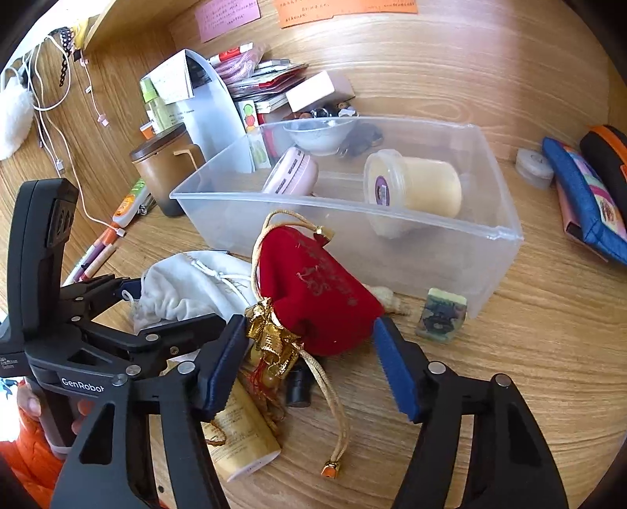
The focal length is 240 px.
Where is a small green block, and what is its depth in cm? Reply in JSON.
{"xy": [441, 315], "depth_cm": 11.8}
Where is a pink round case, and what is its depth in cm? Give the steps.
Pixel: (291, 175)
Opposite edges: (274, 166), (312, 189)
Span in pixels = sqrt((312 - 274)**2 + (189 - 166)**2) = 44 px
True span ~ 3.6 cm
Distance = focal length * true span / span in pixels = 240 * 3.6 / 44 = 19.6 cm
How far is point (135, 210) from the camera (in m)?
0.324
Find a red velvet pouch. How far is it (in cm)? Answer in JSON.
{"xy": [317, 289], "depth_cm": 10.6}
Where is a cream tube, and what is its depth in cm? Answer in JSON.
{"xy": [239, 431], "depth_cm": 9.8}
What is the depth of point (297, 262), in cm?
10.6
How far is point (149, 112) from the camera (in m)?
0.271
